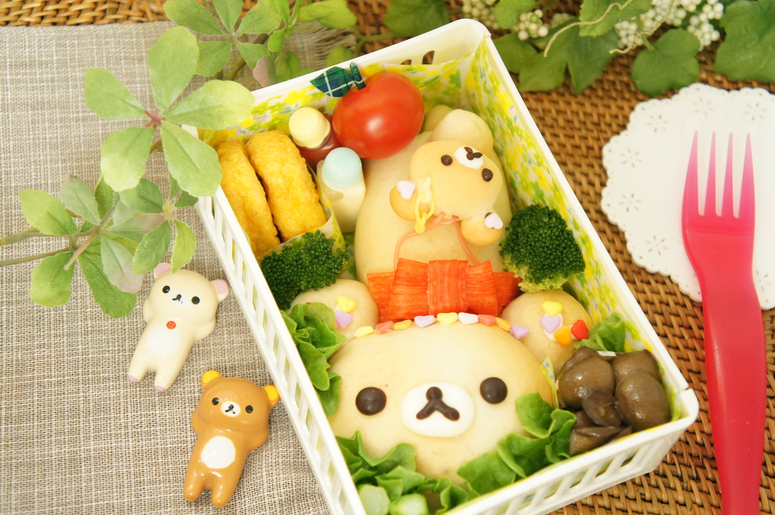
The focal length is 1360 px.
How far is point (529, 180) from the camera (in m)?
0.45
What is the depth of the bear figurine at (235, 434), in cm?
47.3
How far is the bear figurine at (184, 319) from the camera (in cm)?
49.2
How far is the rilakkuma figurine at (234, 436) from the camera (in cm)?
47.3
